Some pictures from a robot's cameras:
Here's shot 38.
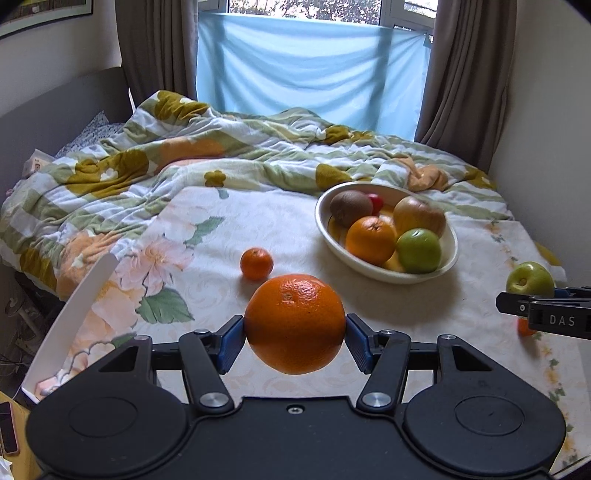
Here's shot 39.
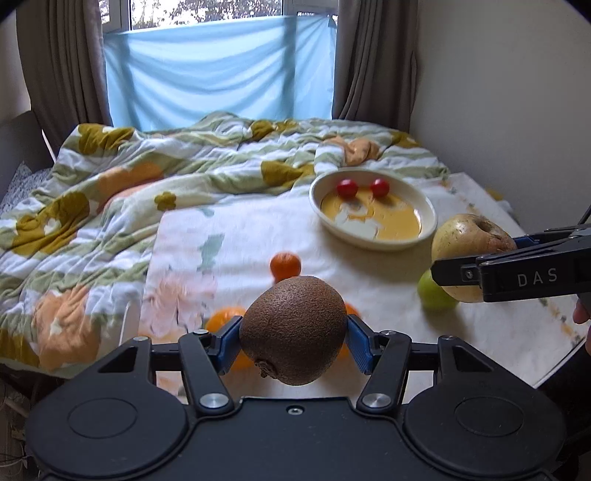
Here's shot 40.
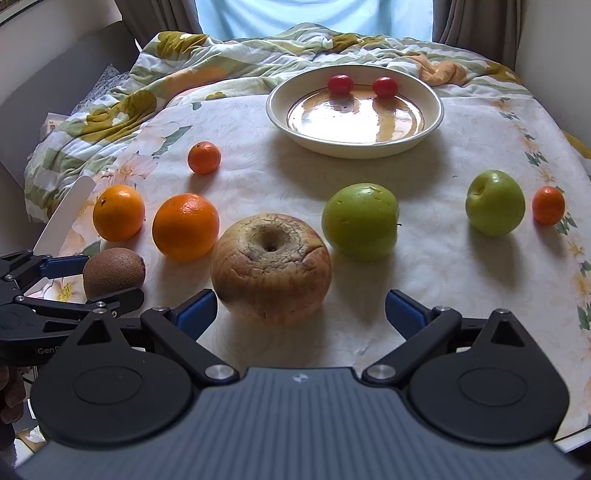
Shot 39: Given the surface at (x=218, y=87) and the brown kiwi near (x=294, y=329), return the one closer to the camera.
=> The brown kiwi near (x=294, y=329).
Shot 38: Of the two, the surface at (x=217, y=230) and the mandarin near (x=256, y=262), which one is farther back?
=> The surface at (x=217, y=230).
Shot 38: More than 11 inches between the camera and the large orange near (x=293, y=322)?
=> No.
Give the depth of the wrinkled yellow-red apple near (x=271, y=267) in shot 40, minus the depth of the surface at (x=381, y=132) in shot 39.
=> -41.8 inches.
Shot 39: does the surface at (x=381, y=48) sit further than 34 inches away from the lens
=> Yes.
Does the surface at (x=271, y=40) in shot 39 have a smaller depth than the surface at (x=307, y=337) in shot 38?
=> No.
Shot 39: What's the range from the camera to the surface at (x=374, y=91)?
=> 51.2 inches.
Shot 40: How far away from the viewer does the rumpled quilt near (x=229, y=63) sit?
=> 31.8 inches.
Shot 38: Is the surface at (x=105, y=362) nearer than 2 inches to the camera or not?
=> No.
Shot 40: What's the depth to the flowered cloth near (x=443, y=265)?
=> 7.2 inches.
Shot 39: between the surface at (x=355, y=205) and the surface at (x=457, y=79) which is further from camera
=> The surface at (x=457, y=79).
